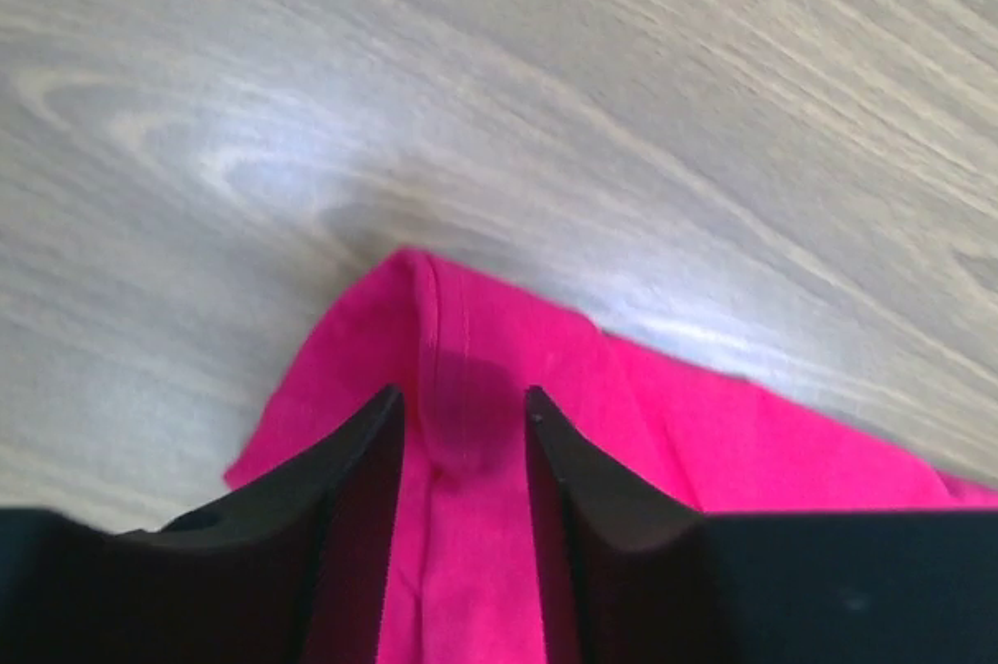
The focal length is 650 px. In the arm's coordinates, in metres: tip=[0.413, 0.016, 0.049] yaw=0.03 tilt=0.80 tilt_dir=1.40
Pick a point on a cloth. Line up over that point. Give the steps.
Cloth: at (462, 339)
Where the gripper would land: (451, 377)
Offset right in the image ≈ 0.002 m
Offset up in the image ≈ 0.011 m
Image right, in the arm's axes = (cos(yaw), sin(yaw)) = (cos(0.03), sin(0.03)) = (1.000, 0.030)
Image up, in the arm's axes = (-sin(yaw), cos(yaw)) = (-0.030, 1.000)
Move = offset right × image right + offset up × image up = 0.002 × (1.000, 0.030) + 0.011 × (-0.030, 1.000) = (0.002, 0.011) m
New position = tip + move = (0.413, 0.016) + (0.002, 0.011) = (0.415, 0.027) m
Distance to move = √(0.002² + 0.011²) = 0.011 m
Lined up to begin with (within 0.02 m)? 0.011 < 0.02, so yes
